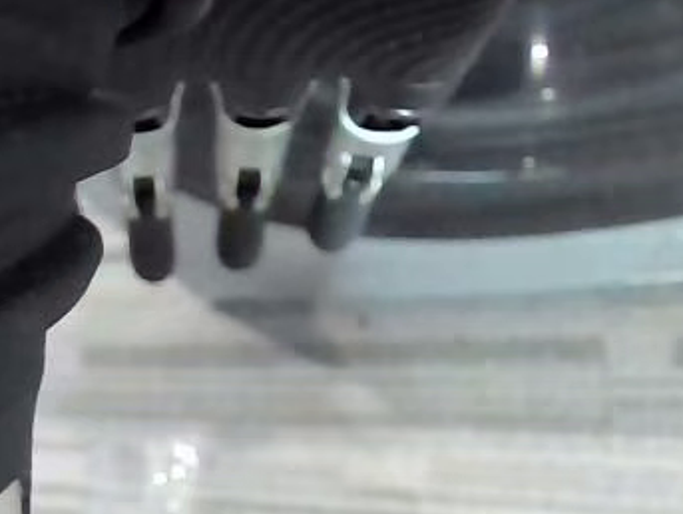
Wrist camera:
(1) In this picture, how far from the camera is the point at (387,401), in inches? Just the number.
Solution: 23.2
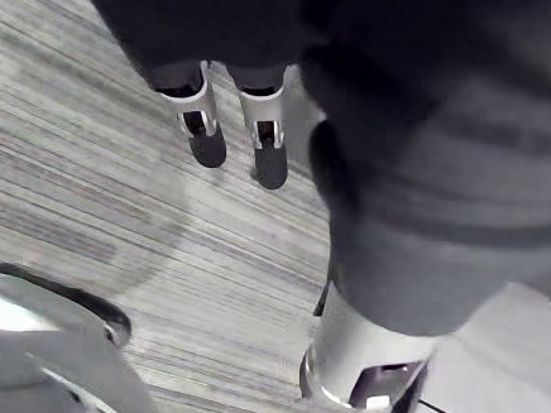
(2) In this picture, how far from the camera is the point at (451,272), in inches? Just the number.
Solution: 2.3
